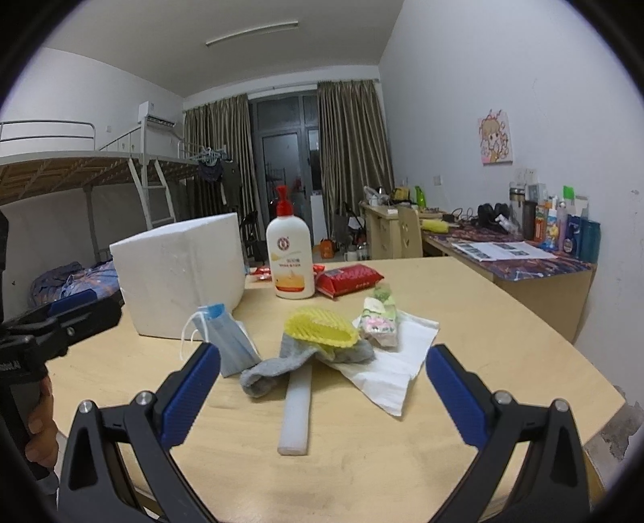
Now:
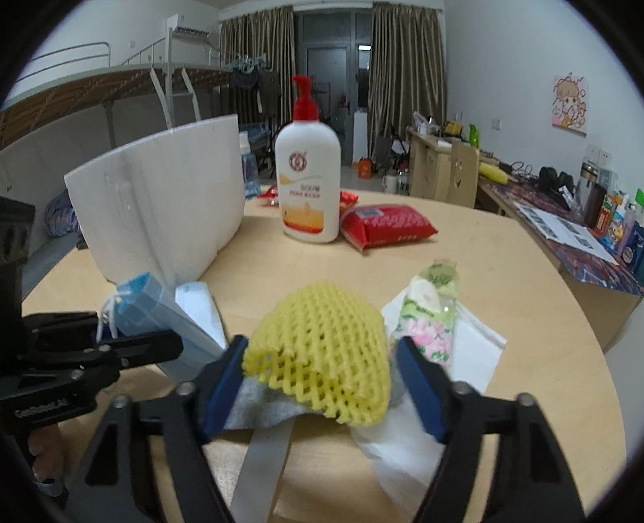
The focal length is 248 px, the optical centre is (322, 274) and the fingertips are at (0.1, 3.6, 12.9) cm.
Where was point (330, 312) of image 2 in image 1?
[322, 310]
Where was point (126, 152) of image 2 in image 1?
[185, 232]
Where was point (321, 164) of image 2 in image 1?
[299, 243]
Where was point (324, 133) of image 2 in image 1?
[298, 223]
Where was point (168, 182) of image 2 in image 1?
[207, 257]
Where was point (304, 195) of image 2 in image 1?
[290, 266]
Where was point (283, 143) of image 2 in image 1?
[273, 232]
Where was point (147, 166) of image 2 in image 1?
[196, 244]
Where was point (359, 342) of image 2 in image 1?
[340, 318]
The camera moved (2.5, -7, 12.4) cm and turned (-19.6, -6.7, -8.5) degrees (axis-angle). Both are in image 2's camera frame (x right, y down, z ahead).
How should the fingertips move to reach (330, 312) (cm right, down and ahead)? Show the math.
Same point in image 1: (322, 310)
Lens distortion: small
Corrected for the turn = (322, 310) rotated by (19.6, 6.7, 8.5) degrees = (352, 226)
Disparity in y = 226 - 312 = -86 px
Pixels from centre = 226 - 274 = -48 px
Depth = (focal length × move down - pixels from centre × move ahead) / disparity = (248 × (-7) - (-48) × 12.4) / (-86) = (-1736 - (-595.2)) / (-86) = -1140.8 / (-86) = 13.3 cm
Right of the camera = (x - centre x) × depth / focal length = (330 - 322) × 13.3 / 248 = 0.4 cm
Down from the camera = (y - centre y) × depth / focal length = (312 - 274) × 13.3 / 248 = 2.0 cm
From the fingertips = (right, down, depth) - fingertips = (0.4, 2.0, 13.3) - (0.1, 3.6, 12.9) = (0.3, -1.6, 0.4) cm
If I closed now, would that point be between the fingertips? maybe
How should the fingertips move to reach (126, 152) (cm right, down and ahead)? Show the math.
Same point in image 1: (185, 232)
Lens distortion: too large to triangulate
Depth by eye ≈ 12.2 cm
Right of the camera ≈ -14.5 cm
Down from the camera ≈ -9.0 cm
From the fingertips = (right, down, depth) - fingertips = (-14.5, -9.0, 12.2) - (0.1, 3.6, 12.9) = (-14.6, -12.6, -0.7) cm
If I closed now, would that point be between the fingertips? no
